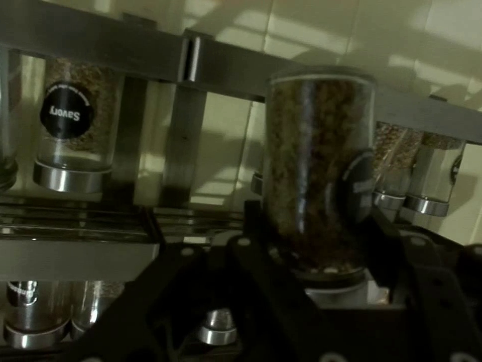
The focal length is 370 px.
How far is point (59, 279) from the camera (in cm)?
21.6
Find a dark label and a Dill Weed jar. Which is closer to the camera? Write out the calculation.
Dark label: at (68, 108), depth ≈ 20.6 cm
Dill Weed jar: at (318, 166), depth ≈ 13.7 cm
Compare the depths: 13.7 < 20.6
Closer to the camera: Dill Weed jar
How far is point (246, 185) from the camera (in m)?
0.339
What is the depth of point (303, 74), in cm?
13.4
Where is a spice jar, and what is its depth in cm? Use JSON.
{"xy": [84, 86], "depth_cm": 20.7}
